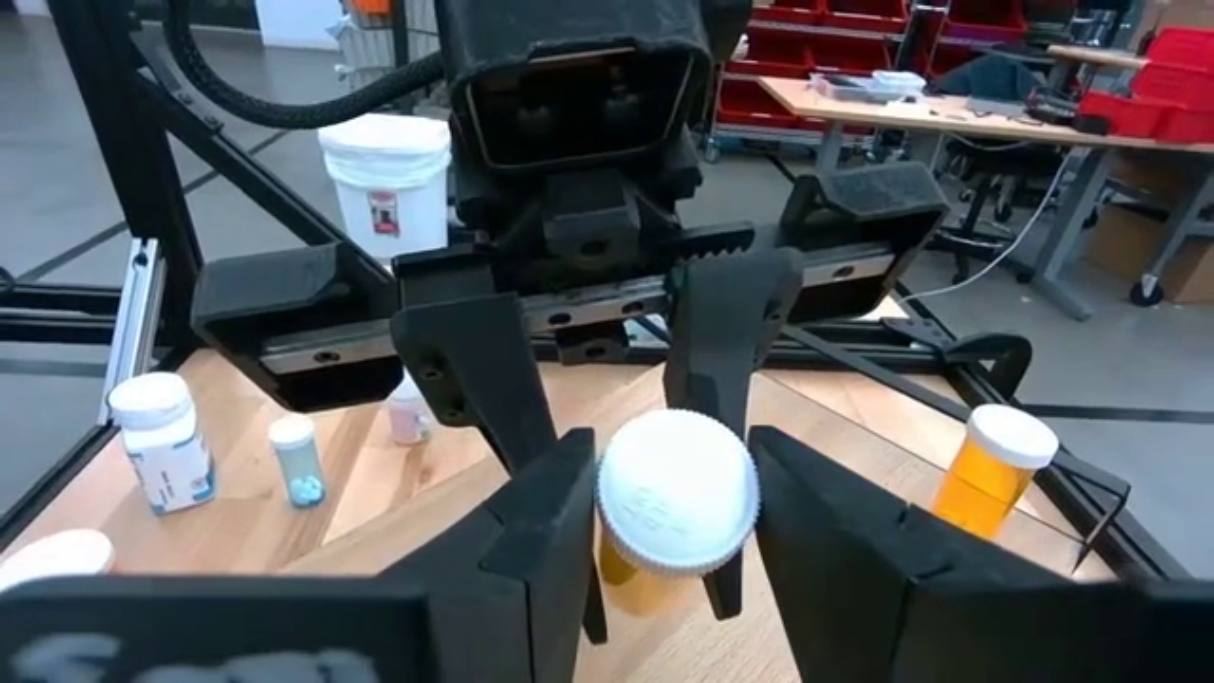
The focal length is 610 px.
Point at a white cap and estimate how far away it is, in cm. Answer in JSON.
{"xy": [676, 494], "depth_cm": 9.7}
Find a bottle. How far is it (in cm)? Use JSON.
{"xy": [154, 410], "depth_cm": 36.7}
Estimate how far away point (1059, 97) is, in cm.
261.5
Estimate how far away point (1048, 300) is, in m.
2.782
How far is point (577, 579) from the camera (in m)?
0.083
